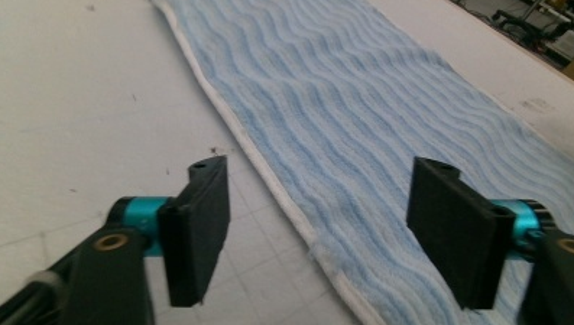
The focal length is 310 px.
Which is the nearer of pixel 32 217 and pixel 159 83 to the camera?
pixel 32 217

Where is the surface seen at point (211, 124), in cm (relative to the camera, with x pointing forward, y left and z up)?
(18.2, 4.3, 2.2)

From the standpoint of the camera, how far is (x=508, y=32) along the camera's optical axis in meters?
2.92

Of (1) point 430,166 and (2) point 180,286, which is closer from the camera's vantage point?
(2) point 180,286

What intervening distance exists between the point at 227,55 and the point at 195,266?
0.19m

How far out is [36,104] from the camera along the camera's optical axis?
0.519ft

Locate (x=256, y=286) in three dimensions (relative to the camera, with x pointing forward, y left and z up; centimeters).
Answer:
(12.9, 1.2, -5.1)

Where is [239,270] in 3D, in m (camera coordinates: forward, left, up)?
(0.131, 0.020, -0.045)

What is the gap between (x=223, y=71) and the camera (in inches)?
8.59

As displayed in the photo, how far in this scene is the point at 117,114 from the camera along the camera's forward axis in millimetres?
168

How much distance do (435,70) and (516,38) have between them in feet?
11.07

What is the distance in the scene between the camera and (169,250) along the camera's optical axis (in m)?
0.07

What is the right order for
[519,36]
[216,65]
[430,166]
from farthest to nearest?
[519,36], [216,65], [430,166]

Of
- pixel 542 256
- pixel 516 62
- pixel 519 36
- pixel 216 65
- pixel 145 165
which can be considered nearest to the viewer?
pixel 542 256

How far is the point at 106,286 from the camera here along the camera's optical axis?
0.172 ft

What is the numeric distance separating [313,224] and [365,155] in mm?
69

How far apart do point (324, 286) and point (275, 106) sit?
11.9cm

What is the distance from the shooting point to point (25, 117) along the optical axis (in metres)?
0.15

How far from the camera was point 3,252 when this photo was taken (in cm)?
11.3

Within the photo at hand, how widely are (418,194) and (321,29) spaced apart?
24.6 centimetres

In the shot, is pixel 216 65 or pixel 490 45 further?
pixel 490 45

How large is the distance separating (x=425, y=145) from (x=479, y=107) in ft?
0.36

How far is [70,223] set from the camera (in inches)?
4.93
